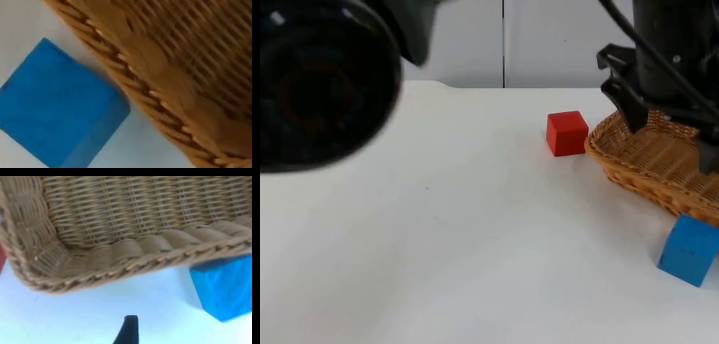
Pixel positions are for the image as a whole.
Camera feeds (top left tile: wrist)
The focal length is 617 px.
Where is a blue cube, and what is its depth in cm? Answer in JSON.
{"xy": [57, 105], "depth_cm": 30.6}
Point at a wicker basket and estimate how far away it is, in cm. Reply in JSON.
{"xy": [169, 103], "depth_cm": 28.9}
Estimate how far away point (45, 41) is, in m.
0.316
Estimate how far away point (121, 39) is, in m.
0.305
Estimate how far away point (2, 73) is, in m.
0.363
